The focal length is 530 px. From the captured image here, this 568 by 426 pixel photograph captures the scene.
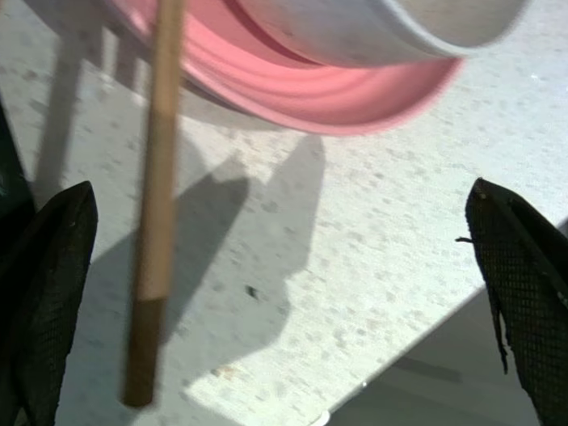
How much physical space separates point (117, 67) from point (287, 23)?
4.9 centimetres

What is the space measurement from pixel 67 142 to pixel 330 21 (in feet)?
0.251

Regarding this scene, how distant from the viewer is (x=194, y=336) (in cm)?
16.0

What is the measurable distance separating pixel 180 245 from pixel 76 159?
40 millimetres

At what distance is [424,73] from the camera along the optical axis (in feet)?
0.631

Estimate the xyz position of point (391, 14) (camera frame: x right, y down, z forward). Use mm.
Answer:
(26, -49, 133)

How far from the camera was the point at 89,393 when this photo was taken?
0.139 meters

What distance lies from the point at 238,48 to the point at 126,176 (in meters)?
0.054

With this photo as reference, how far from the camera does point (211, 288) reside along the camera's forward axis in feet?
0.539

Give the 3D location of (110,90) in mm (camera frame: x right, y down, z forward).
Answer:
(-48, -34, 141)

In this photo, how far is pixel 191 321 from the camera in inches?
6.27

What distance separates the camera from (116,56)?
0.466ft

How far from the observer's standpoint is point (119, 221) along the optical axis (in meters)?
0.144

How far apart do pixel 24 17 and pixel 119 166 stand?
44mm

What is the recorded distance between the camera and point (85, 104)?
136mm

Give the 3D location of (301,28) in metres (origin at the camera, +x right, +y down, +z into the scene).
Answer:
(0.004, -0.052, 0.149)

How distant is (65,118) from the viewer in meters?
0.133

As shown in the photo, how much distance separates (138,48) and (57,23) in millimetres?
23
